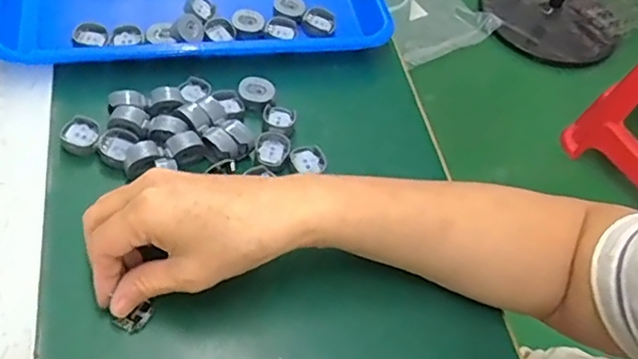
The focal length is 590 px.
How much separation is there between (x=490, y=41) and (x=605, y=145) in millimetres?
397

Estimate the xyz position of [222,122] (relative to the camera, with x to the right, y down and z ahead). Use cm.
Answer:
(-7.3, -4.2, 43.3)

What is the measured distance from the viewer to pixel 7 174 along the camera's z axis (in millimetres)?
399

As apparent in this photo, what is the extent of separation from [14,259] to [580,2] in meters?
1.717

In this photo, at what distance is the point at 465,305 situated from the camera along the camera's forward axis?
40.3cm

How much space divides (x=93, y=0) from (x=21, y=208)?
0.680 feet

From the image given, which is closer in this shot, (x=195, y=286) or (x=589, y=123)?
(x=195, y=286)

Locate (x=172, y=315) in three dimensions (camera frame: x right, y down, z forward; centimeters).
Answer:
(-9.1, 8.4, 36.6)

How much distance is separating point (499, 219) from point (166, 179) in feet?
0.674

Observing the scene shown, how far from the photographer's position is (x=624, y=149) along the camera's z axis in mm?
1337

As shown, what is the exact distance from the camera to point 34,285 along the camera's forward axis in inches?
14.30

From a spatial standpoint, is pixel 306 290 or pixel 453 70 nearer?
pixel 306 290

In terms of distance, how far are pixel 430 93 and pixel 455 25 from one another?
0.241m

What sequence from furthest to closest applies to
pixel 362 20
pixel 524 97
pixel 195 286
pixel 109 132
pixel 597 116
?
pixel 524 97 > pixel 597 116 > pixel 362 20 > pixel 109 132 > pixel 195 286

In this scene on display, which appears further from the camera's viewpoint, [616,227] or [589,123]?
[589,123]

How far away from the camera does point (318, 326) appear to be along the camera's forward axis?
37.5 centimetres

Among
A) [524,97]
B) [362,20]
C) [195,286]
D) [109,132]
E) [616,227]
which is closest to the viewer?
[195,286]

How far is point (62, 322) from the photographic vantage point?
1.163 ft

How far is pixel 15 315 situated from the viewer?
0.352 metres

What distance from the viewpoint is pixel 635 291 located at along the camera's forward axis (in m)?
0.344

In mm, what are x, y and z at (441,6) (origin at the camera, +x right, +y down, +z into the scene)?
(333, -479, 1649)

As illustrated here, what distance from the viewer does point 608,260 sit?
36.3 centimetres

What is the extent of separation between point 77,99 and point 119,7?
10.0 cm
